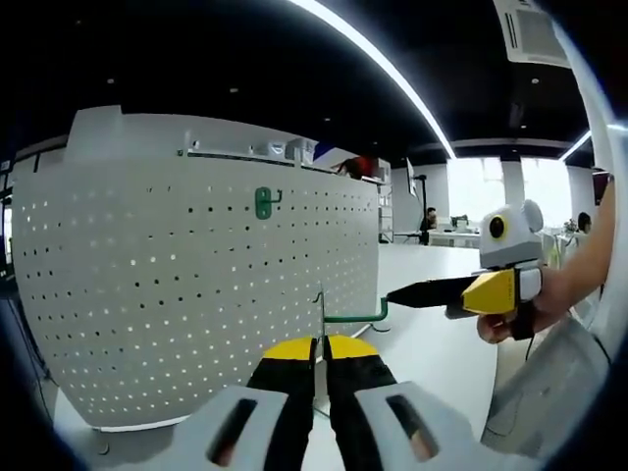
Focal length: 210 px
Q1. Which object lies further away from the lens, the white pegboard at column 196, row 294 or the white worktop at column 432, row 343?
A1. The white worktop

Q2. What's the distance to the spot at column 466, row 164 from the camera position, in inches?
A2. Approximately 166.0 inches

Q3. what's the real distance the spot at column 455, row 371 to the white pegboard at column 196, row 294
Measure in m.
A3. Approximately 0.464 meters

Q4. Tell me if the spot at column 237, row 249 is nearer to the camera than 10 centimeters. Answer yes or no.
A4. No

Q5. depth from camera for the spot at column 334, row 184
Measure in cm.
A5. Approximately 38.1 centimeters

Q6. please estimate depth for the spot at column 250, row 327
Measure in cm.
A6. Approximately 27.3 centimeters

